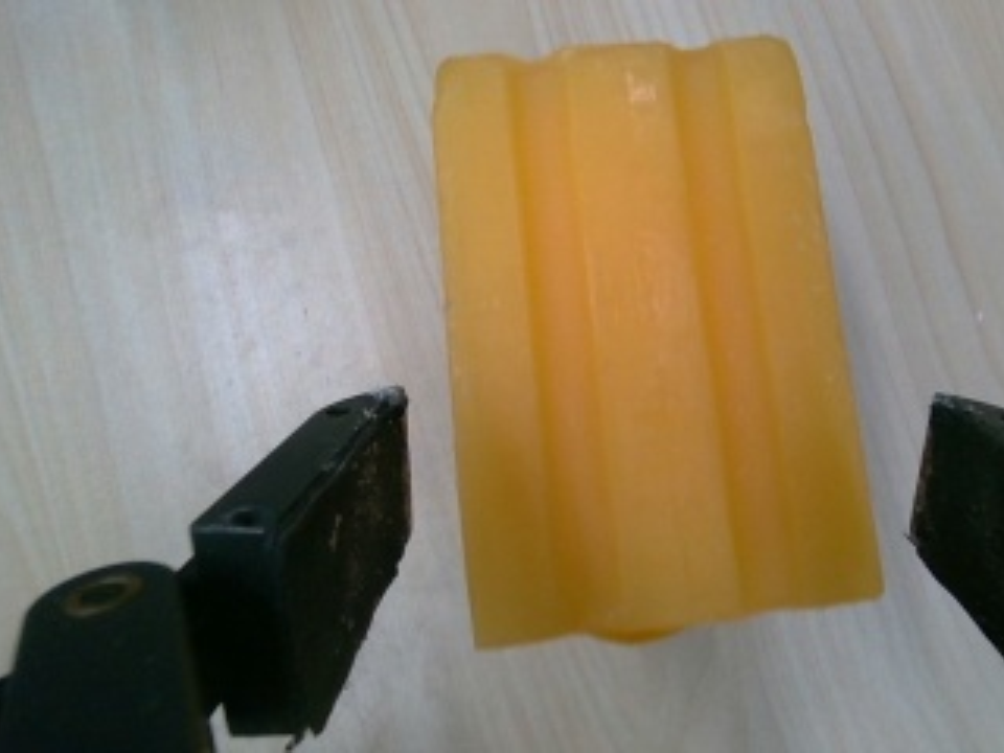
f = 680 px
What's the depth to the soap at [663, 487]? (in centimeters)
Close to 11.6cm.

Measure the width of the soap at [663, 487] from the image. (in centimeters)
Close to 7.0cm.

